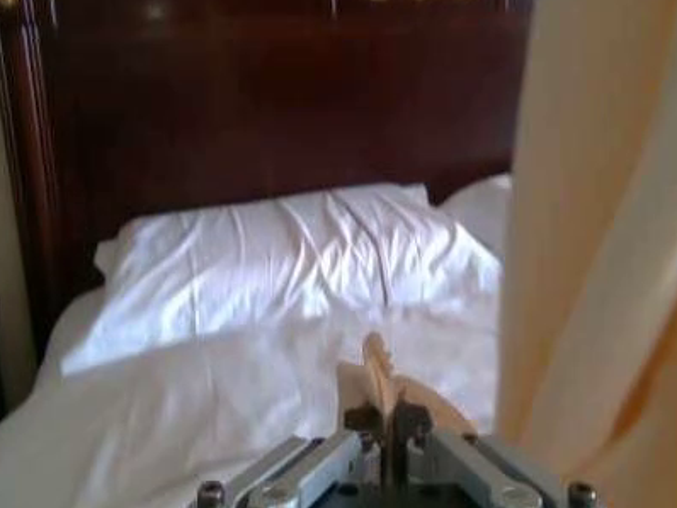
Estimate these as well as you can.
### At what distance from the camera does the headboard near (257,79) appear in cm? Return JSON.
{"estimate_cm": 130}

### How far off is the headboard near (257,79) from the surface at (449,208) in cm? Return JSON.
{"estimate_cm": 53}

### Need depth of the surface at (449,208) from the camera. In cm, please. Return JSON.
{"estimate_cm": 139}

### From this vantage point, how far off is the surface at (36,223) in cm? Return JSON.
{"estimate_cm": 118}

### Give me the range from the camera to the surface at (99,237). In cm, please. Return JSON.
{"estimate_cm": 125}

